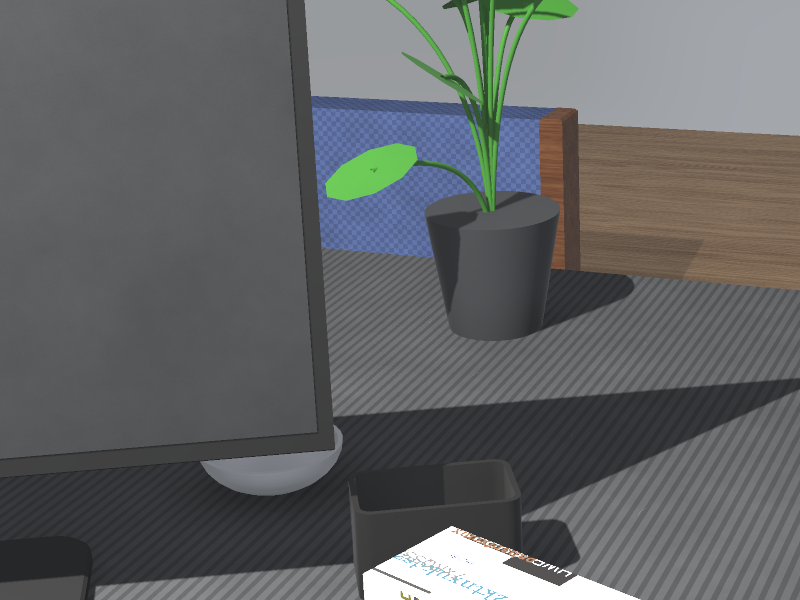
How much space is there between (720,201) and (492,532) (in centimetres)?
403.5

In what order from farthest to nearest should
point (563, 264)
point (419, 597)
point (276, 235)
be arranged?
point (563, 264), point (276, 235), point (419, 597)

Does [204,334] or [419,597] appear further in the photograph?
[204,334]

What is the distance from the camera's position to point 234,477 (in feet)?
3.484

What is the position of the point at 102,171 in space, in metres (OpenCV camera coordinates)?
(-0.150, -0.065, 0.869)

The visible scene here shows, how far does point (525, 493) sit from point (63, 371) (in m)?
0.317

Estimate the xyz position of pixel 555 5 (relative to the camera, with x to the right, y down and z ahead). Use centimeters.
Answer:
(11.5, -21.8, 128.1)

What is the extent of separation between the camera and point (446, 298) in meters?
1.332

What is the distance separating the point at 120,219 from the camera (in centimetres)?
87.8

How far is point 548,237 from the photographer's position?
130.3 centimetres

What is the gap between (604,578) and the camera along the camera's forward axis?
96.7 centimetres

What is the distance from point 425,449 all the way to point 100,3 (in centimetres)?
42.0

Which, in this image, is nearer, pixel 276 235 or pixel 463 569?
pixel 463 569

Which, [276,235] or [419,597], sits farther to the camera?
[276,235]

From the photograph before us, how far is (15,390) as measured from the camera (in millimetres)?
903

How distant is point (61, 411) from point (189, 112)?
0.175 meters

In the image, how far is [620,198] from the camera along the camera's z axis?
16.230ft

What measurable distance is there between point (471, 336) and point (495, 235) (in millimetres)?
92

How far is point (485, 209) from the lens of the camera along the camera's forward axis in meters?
1.317

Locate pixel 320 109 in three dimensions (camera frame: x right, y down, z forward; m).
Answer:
(-0.148, -0.354, 3.214)

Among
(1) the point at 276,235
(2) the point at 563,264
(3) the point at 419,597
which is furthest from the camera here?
(2) the point at 563,264

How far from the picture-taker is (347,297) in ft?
4.704

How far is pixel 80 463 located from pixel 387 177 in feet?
1.248
